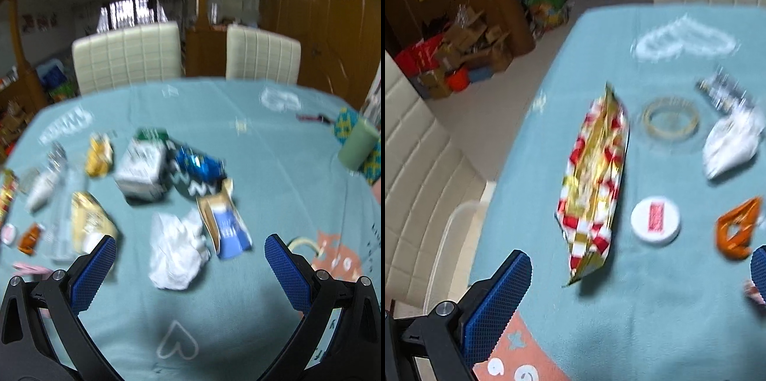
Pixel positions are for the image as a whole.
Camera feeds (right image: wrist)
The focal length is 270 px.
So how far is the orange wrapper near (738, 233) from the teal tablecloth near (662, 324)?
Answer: 87 mm
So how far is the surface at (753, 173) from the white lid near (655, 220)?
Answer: 104 mm
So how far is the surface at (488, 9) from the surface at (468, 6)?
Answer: 185 mm
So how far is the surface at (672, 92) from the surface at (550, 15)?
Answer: 2423 mm
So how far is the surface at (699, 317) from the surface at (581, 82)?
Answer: 311 mm
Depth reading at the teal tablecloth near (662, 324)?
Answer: 171 mm
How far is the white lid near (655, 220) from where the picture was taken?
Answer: 204 mm
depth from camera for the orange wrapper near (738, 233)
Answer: 172 mm
